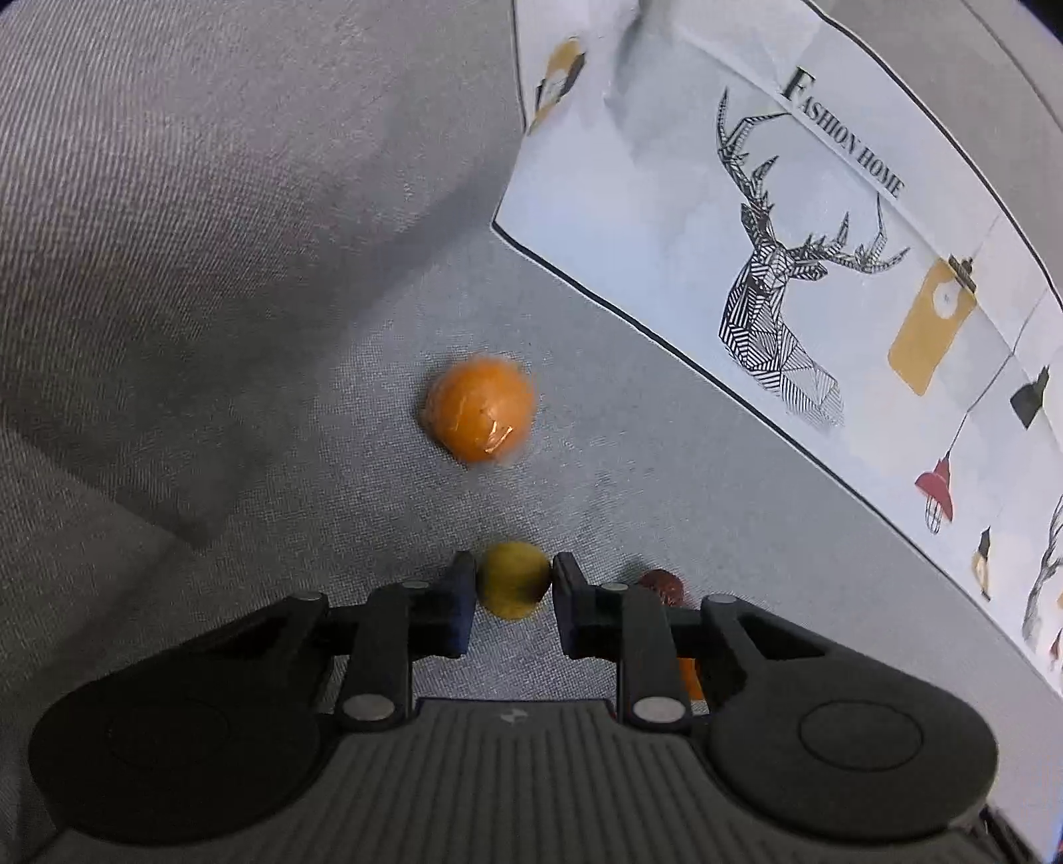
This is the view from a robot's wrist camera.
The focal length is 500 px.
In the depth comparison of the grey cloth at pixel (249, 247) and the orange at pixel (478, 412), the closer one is the grey cloth.
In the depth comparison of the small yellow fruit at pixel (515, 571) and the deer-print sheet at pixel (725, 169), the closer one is the small yellow fruit.
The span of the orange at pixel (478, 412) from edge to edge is 4 cm.
